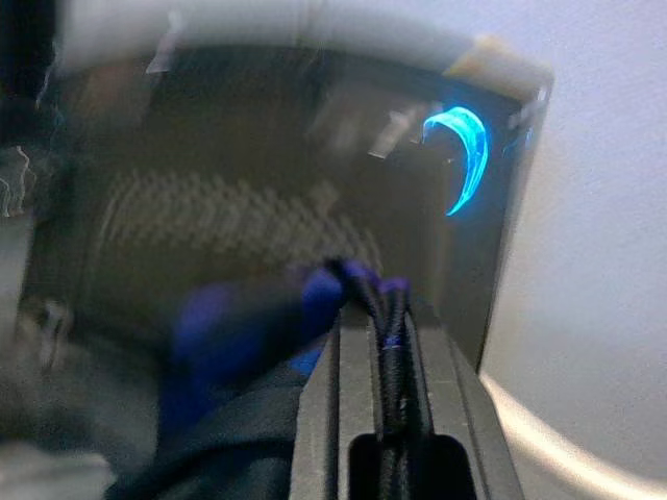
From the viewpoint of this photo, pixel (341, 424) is 6.7 cm away.
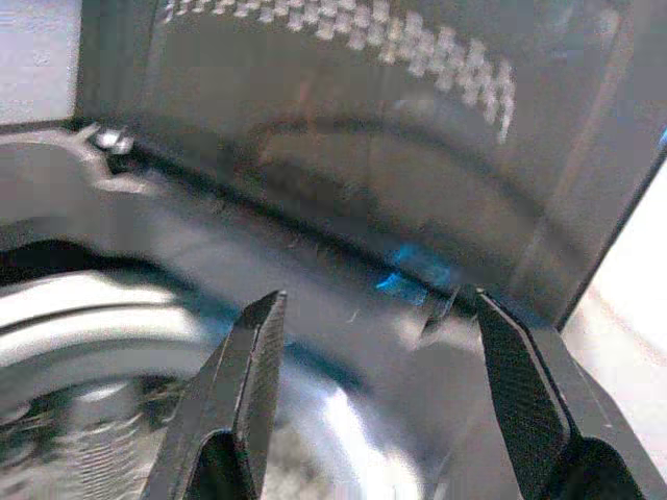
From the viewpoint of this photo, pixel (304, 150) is 30.5 cm away.
